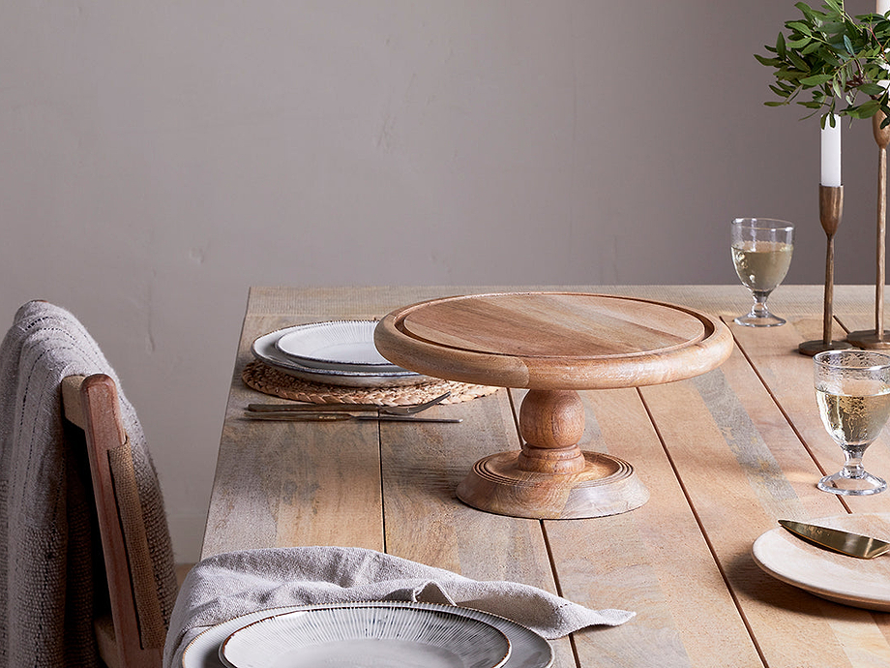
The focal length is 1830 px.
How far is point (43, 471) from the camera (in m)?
1.834
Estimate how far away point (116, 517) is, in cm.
178.2
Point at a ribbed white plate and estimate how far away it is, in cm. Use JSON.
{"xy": [516, 633], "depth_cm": 142.7}
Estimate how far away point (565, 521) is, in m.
1.658
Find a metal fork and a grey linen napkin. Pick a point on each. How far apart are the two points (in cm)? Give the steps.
Metal fork: at (349, 407), depth ≈ 196.5 cm
Grey linen napkin: at (353, 582), depth ≈ 150.2 cm
Difference in the image plane ≈ 12.8 cm
Depth difference = 196.5 - 150.2 = 46.3 cm
Straight-line distance = √(difference in the image plane² + depth difference²) = √(12.8² + 46.3²) = 48.0 cm
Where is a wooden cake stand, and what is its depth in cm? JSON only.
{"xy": [551, 379], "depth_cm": 159.9}
